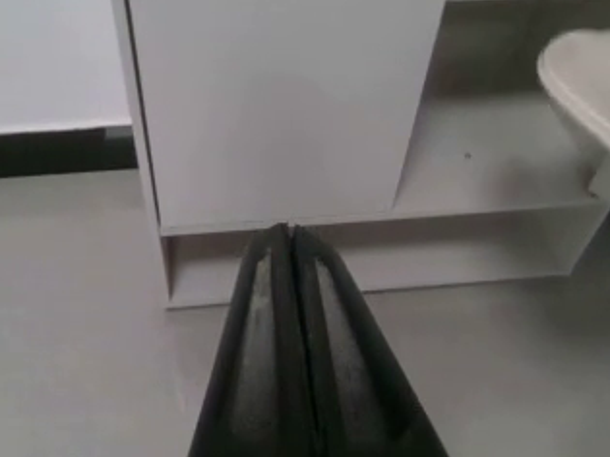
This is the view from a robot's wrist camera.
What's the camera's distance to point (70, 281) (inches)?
That's 26.6 inches.
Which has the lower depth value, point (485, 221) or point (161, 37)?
Closer: point (161, 37)
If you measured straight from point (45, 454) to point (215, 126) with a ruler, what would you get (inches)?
Somewhere around 13.3 inches.
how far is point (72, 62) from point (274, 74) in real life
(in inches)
Just about 12.9 inches.
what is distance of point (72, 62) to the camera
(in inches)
Point (72, 62) sits about 27.3 inches away.
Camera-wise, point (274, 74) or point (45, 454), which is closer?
Closer: point (274, 74)
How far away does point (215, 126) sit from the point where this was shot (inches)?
19.5 inches, roughly.
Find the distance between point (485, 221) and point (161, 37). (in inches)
roughly 18.3 inches
